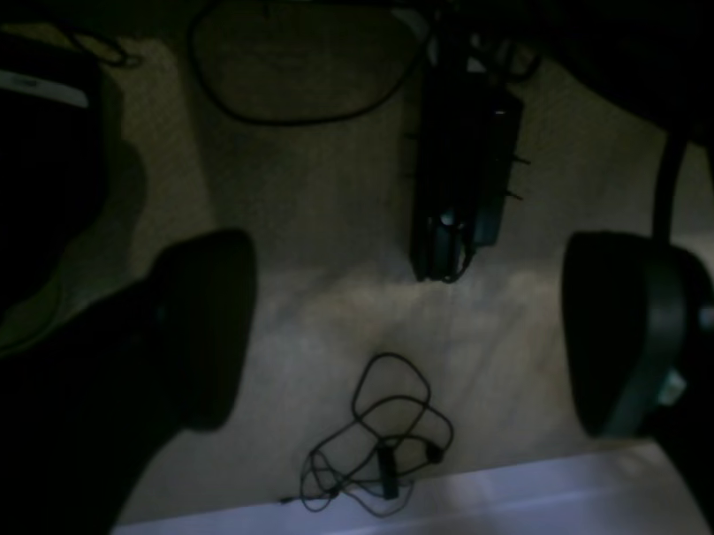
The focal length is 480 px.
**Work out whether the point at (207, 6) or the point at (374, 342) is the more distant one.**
point at (374, 342)

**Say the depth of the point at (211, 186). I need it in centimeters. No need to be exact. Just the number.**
66

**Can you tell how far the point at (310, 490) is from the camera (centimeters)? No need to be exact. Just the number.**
109

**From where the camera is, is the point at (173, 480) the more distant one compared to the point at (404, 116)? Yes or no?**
yes

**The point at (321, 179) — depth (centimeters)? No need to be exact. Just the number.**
66

